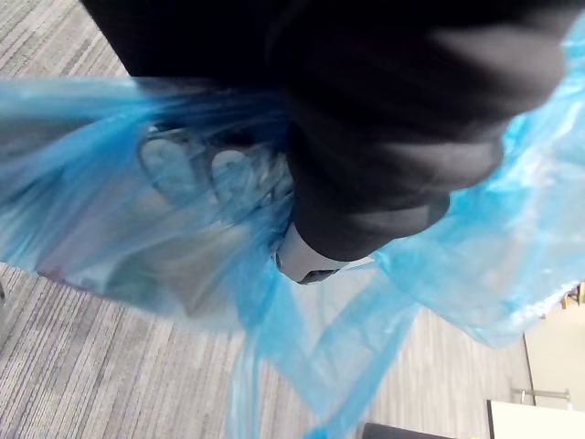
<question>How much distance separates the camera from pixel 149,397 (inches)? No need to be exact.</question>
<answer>Roughly 22 in.</answer>
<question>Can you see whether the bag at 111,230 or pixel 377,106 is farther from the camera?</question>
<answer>The bag at 111,230.</answer>
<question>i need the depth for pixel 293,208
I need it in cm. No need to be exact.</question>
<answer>Roughly 10 cm.</answer>
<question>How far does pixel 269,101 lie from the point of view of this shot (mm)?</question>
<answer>Roughly 78 mm.</answer>
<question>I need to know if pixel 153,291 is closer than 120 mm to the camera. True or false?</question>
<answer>False.</answer>
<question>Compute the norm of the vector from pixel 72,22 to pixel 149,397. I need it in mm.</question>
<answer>Roughly 799 mm.</answer>
